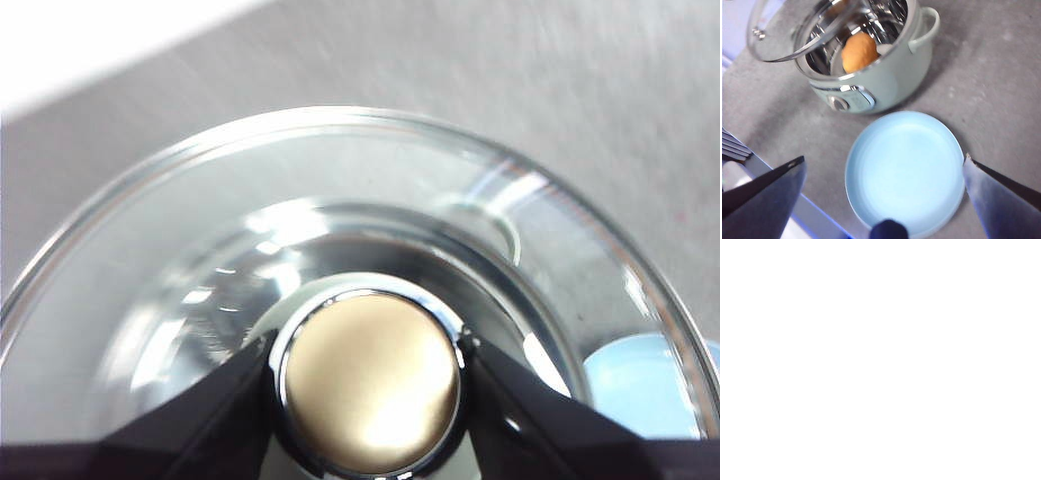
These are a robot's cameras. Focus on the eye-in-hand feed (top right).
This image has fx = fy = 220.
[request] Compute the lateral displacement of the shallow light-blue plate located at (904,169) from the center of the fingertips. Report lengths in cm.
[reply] 3.2 cm right.
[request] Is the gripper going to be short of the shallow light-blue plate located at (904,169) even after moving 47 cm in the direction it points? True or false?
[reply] False.
